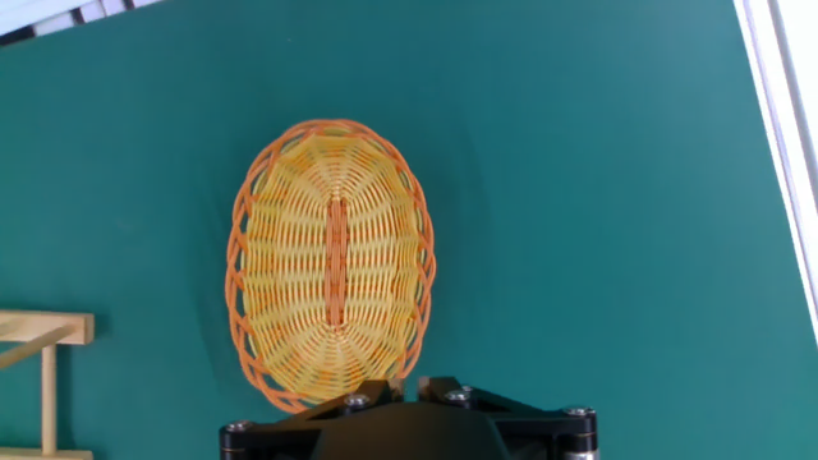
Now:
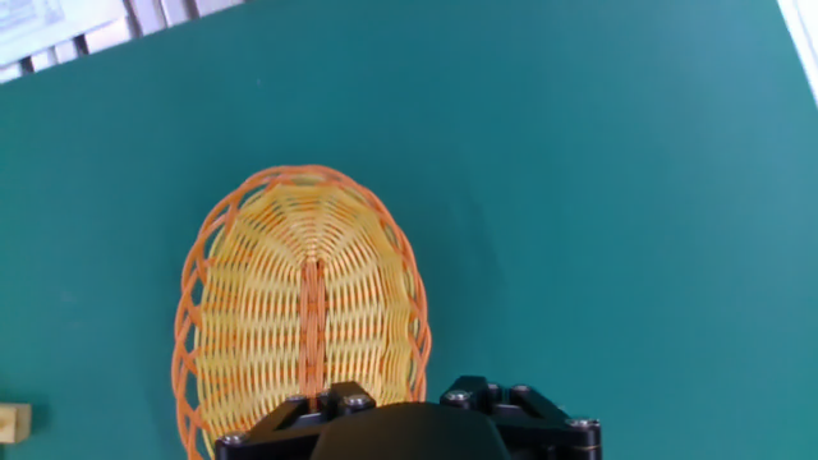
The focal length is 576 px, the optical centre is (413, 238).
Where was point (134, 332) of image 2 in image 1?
[184, 255]
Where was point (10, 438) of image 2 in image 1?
[80, 341]
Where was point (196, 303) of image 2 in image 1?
[242, 232]
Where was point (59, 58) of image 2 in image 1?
[107, 10]
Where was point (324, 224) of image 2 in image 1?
[347, 169]
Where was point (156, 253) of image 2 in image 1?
[201, 189]
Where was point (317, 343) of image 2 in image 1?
[340, 267]
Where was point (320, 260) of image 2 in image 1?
[343, 199]
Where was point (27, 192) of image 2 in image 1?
[83, 131]
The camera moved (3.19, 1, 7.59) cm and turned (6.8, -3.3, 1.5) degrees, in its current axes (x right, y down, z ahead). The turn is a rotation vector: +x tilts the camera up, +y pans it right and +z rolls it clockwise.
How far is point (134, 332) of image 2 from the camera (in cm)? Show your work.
Same point in image 1: (184, 255)
Lens distortion: small
Without the rotation = (184, 255) rotated by (-6.8, 3.3, -1.5) degrees = (221, 328)
Disparity in x = 221 - 134 = 87 px
Pixels from centre = 221 - 413 = -192 px
Depth = (focal length * move right - pixels from centre * move ahead) / disparity = (576 * 3.19 - (-192) * 7.59) / 87 = (1837.44 - (-1457.28)) / 87 = 3294.72 / 87 = 37.9 cm
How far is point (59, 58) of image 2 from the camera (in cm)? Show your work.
Same point in image 1: (107, 10)
Lens distortion: small
Without the rotation = (107, 10) rotated by (-6.8, 3.3, -1.5) degrees = (154, 98)
Disparity in x = 154 - 59 = 95 px
Pixels from centre = 154 - 413 = -259 px
Depth = (focal length * move right - pixels from centre * move ahead) / disparity = (576 * 3.19 - (-259) * 7.59) / 95 = (1837.44 - (-1965.81)) / 95 = 3803.25 / 95 = 40.0 cm
